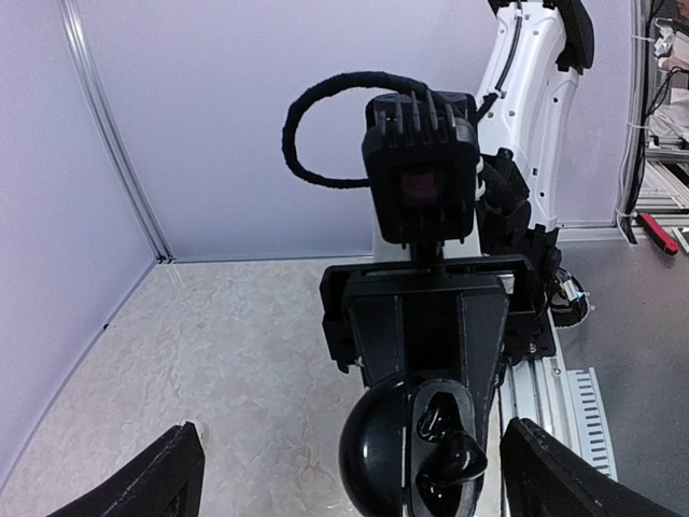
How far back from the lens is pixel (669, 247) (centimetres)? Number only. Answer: 49.9
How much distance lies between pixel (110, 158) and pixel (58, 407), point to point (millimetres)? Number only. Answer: 530
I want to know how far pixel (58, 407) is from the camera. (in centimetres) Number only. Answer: 49.4
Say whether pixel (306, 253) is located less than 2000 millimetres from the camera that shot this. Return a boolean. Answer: true
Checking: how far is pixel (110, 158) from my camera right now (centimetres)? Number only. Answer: 71.4
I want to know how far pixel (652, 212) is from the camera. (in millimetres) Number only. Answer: 615
